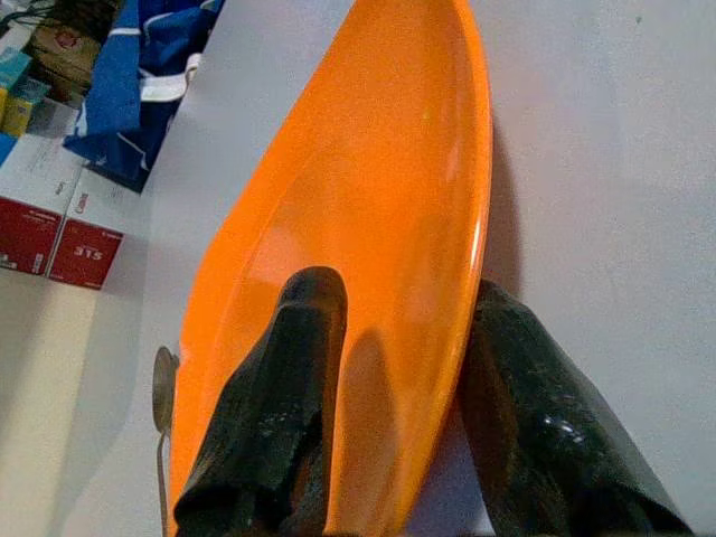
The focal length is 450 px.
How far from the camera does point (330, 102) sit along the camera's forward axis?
206 mm

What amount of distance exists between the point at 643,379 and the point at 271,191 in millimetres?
196

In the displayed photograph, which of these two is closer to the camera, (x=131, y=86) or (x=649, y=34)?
(x=649, y=34)

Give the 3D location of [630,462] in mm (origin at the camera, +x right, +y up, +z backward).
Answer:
(34, -25, -57)

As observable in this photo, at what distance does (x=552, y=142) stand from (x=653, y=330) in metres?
0.048

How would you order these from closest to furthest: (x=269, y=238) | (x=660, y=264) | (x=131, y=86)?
(x=660, y=264) → (x=269, y=238) → (x=131, y=86)

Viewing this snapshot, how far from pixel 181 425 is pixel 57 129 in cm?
78.8

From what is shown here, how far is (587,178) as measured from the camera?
0.315ft

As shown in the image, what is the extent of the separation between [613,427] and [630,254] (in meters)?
0.038

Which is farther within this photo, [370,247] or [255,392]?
[370,247]

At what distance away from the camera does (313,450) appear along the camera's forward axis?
0.063m

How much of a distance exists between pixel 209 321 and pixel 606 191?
21.2 cm

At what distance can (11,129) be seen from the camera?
77.0cm

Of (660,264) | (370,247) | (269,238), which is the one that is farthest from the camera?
(269,238)

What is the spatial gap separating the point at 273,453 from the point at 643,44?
0.353 feet

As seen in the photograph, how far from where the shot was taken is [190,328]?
25.8 cm

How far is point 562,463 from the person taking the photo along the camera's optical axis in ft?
0.190

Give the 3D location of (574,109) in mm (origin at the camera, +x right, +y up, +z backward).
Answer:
(49, 35, -104)

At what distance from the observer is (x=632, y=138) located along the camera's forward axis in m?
0.092

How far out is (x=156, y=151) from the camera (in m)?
0.677

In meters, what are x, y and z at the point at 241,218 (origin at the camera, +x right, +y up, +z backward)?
(-0.067, 0.025, -0.256)

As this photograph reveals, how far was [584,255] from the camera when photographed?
91mm

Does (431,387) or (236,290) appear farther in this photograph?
(236,290)
